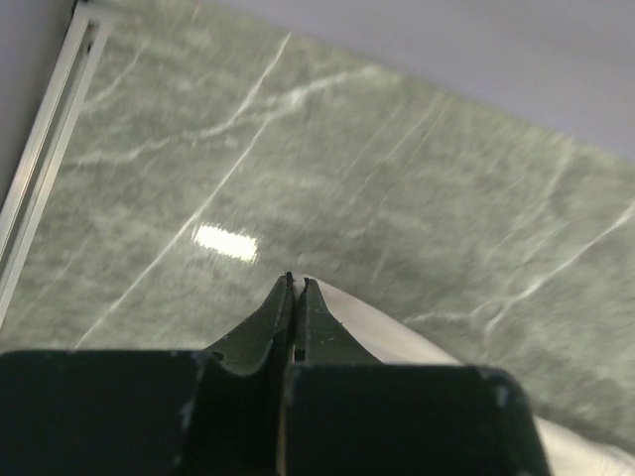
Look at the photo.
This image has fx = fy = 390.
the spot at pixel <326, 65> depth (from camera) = 0.28 m
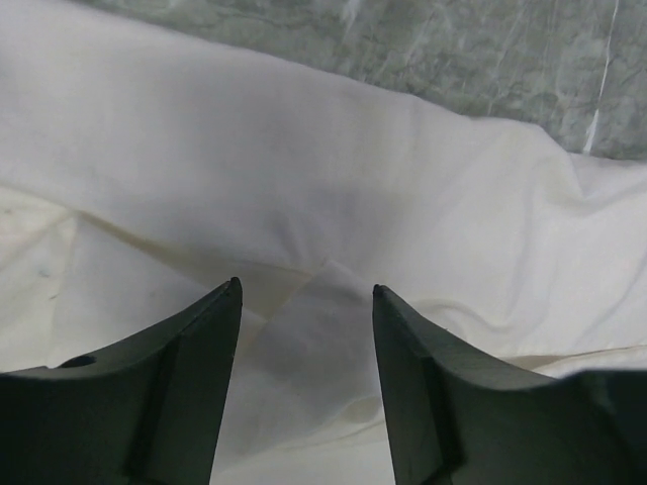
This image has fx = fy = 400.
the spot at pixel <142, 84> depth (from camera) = 0.14 m
